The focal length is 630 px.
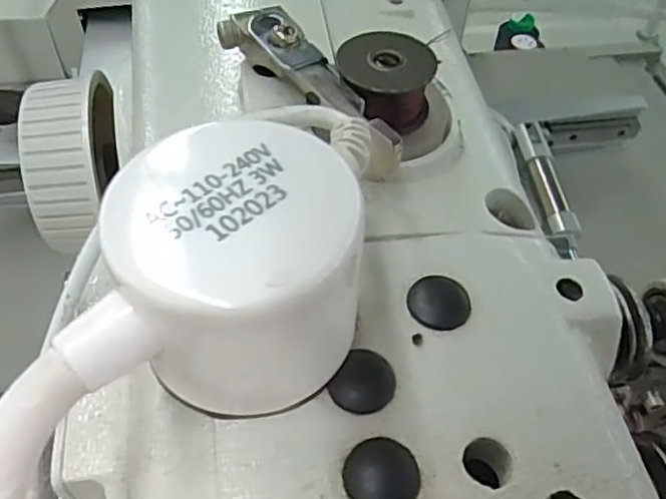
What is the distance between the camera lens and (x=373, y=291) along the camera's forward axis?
0.408ft

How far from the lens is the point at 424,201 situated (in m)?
0.143

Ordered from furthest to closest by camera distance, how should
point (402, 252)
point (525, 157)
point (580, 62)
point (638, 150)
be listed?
point (580, 62), point (638, 150), point (525, 157), point (402, 252)

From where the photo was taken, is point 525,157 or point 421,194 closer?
point 421,194

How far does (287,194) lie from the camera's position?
95 mm

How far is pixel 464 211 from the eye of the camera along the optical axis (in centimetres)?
14.3

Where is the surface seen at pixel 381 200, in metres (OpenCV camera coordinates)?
(0.011, -0.011, 0.141)

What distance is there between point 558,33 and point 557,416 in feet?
3.325

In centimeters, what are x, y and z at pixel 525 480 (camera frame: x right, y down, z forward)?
(3.1, 3.7, 10.2)

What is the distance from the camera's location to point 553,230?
0.361 metres

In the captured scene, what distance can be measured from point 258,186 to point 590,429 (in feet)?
0.226

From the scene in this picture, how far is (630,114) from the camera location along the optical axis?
0.498 m

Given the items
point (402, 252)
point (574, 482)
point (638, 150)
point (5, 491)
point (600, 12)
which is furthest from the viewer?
point (600, 12)

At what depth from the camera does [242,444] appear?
10.3 centimetres

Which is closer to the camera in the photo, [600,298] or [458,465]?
[458,465]

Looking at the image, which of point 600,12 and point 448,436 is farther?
point 600,12

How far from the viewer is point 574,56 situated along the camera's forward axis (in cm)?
64.9

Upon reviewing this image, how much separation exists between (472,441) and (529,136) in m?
0.320

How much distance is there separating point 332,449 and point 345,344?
1.9cm

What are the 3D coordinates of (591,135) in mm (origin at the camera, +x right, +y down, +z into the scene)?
(207, -91, 505)

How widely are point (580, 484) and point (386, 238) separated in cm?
5.9

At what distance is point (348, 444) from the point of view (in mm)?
104
